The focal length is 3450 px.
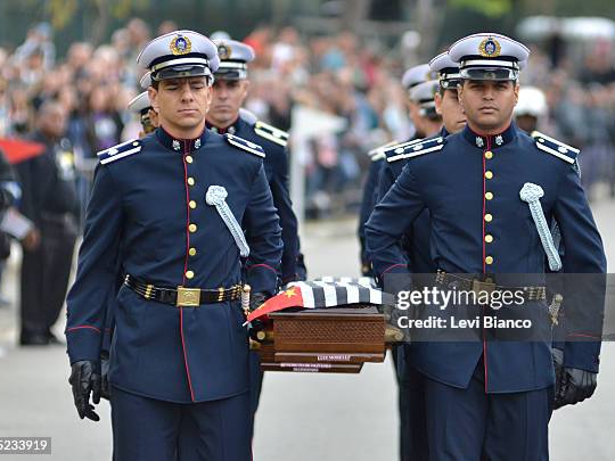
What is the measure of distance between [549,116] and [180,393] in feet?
158

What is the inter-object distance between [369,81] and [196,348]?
148 ft

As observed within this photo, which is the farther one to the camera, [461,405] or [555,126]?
[555,126]

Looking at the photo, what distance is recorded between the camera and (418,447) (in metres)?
15.1

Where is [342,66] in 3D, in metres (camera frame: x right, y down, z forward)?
(0.57, -2.67, 56.25)

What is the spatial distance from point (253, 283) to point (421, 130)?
4.66 meters

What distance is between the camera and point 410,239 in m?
14.4

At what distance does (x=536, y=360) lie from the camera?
13184 mm

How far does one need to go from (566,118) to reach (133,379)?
161 feet

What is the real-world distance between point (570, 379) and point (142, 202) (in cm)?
178

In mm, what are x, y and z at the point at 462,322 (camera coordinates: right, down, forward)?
(601, 357, 13341)

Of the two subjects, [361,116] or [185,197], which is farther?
[361,116]

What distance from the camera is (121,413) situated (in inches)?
508

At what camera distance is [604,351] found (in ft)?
89.0

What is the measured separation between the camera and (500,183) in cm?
1329

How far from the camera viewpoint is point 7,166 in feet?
83.0

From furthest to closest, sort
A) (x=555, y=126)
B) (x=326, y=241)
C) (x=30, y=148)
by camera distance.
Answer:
(x=555, y=126), (x=326, y=241), (x=30, y=148)

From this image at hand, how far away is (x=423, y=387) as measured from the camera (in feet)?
47.2

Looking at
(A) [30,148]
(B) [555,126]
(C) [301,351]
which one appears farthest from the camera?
(B) [555,126]

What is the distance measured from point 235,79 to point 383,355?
483 cm

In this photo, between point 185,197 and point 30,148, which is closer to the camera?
point 185,197

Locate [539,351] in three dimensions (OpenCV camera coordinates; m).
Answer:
(0.89, 0.46, 13.22)

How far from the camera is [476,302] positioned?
43.5 feet
